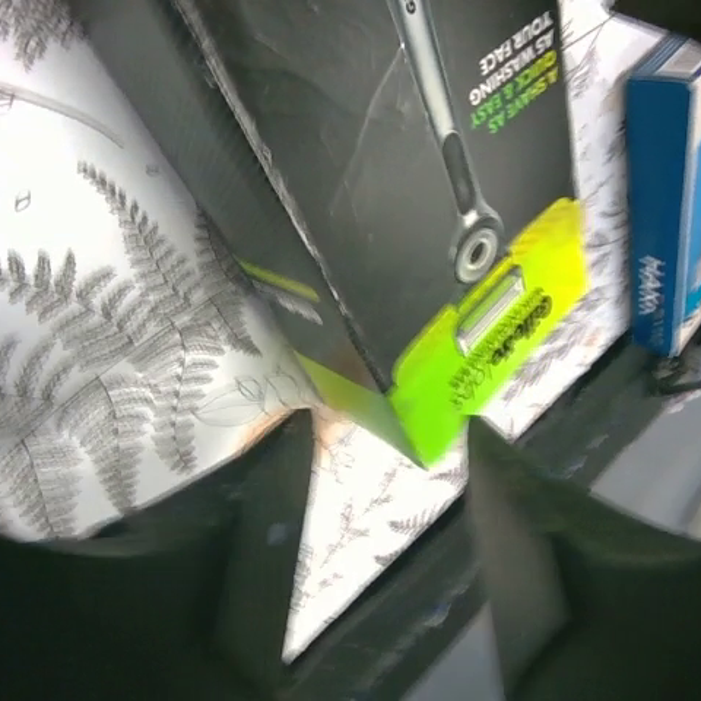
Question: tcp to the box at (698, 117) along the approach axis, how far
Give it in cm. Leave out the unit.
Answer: 18

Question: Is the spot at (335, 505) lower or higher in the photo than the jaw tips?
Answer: lower

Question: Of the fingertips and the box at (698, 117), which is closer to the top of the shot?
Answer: the box at (698, 117)

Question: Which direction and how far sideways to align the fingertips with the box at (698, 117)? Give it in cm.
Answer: right by 15

